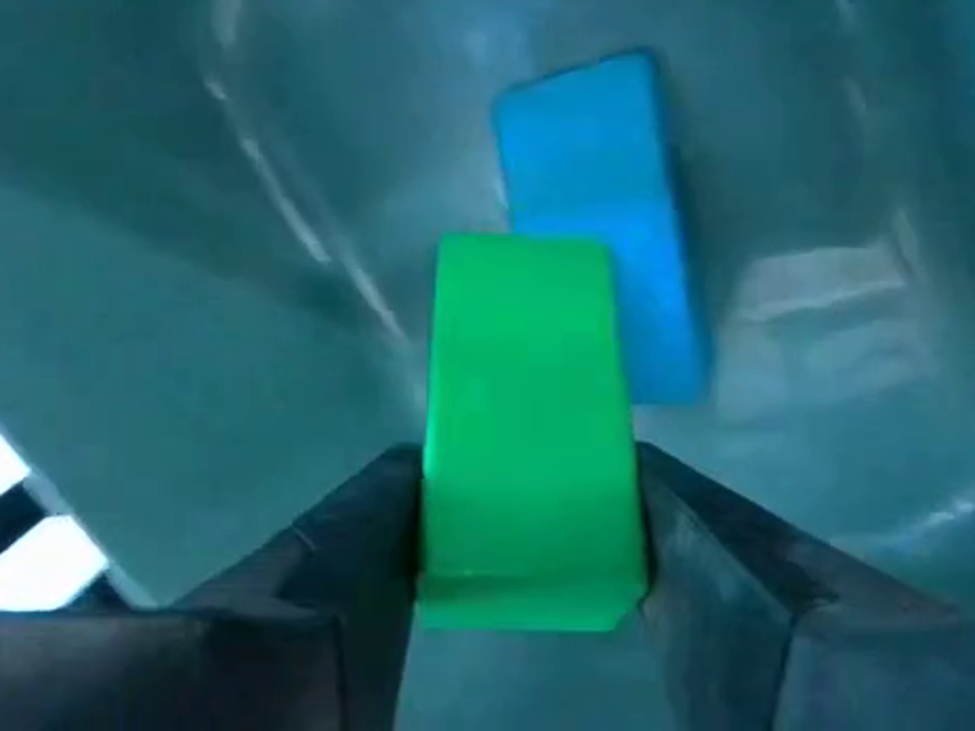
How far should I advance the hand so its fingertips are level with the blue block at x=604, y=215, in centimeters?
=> Approx. 2.0cm.
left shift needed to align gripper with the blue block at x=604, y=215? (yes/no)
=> no
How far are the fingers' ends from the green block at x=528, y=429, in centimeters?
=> approx 1.6cm
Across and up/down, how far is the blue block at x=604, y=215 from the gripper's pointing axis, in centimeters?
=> 1.3cm right / 3.9cm up.
